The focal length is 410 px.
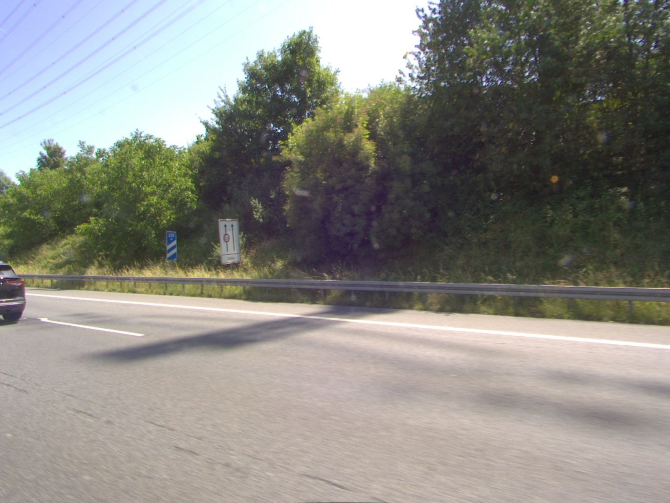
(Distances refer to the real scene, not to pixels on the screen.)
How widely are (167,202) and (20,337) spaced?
1974cm

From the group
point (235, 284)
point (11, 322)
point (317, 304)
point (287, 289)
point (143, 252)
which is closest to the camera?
point (11, 322)

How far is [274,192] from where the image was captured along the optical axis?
24939 millimetres

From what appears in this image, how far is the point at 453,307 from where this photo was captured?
482 inches

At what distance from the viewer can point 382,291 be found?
1364 centimetres

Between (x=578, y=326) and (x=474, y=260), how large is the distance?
22.2ft

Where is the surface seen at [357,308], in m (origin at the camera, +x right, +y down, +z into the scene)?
(0.70, 1.74, 12.90)

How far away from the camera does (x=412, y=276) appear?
1678 cm

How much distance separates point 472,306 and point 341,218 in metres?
7.89

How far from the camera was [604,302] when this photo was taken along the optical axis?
10465 millimetres

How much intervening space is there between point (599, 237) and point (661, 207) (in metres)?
2.59

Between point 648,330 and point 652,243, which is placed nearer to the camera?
point 648,330

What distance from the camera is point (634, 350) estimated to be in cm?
681

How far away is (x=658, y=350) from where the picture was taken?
22.1 feet

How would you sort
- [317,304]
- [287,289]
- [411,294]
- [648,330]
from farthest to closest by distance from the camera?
[287,289]
[317,304]
[411,294]
[648,330]

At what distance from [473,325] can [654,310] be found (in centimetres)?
445

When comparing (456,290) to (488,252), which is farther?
(488,252)

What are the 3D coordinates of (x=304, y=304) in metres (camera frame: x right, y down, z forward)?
(-1.05, 1.79, 14.38)

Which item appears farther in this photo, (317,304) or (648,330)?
(317,304)

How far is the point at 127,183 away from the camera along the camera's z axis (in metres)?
26.9

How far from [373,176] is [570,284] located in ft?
28.0

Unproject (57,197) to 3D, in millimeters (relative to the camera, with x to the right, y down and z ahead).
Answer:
(-26231, -4872, 39263)

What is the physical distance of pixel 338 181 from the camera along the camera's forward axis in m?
18.1
